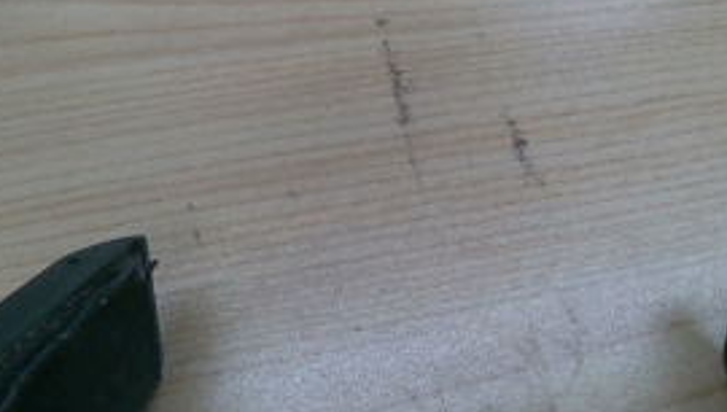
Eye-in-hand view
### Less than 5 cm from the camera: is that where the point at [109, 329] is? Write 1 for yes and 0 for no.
0

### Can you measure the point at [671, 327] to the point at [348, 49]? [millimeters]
83

